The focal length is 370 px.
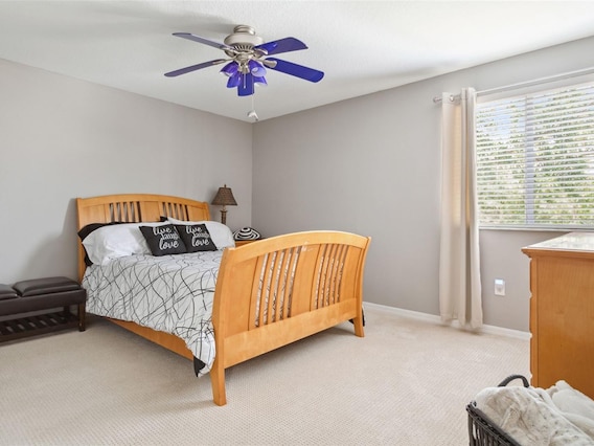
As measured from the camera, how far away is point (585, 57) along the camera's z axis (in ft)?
9.43

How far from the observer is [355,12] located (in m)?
2.42

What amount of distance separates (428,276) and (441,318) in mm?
421

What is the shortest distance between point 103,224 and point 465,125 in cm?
350

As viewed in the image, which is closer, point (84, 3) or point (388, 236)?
point (84, 3)

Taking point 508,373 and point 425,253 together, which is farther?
point 425,253

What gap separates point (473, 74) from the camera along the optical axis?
341cm

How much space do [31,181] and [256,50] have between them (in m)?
2.45

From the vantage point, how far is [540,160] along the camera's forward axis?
3072 millimetres

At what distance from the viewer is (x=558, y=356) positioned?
1.39 m

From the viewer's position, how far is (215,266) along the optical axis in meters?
2.65

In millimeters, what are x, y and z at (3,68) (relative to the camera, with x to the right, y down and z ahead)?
(-2566, -1349, 3154)

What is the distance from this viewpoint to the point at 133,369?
8.03 feet

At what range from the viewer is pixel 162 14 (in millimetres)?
2405

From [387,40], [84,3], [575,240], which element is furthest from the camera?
[387,40]

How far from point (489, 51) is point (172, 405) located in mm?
3456

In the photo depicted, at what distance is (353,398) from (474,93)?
2.71 meters

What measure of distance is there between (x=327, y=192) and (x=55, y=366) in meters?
3.15

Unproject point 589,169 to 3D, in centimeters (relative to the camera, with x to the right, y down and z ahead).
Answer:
(219, -40, 285)

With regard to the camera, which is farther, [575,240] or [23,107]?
[23,107]

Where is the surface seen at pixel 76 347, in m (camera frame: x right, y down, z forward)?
(-1.72, 0.97, 2.84)

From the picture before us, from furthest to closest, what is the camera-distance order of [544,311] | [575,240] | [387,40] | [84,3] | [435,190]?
[435,190], [387,40], [84,3], [575,240], [544,311]

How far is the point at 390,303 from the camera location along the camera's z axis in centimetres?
396
